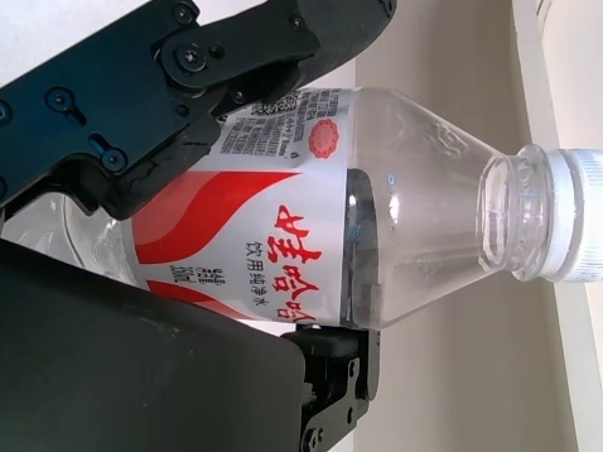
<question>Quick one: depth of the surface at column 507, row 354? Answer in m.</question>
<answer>0.681</answer>
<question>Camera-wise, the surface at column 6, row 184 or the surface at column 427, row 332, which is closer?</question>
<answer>surface at column 6, row 184</answer>
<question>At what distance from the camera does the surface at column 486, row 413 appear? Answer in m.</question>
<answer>0.680</answer>
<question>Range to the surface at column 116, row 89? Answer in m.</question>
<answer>0.074</answer>
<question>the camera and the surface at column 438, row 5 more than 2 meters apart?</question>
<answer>No</answer>
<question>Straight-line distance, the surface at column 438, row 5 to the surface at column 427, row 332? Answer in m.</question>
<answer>0.580</answer>
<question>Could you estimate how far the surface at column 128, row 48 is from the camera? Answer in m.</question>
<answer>0.076</answer>
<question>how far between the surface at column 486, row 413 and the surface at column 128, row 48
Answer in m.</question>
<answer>0.720</answer>
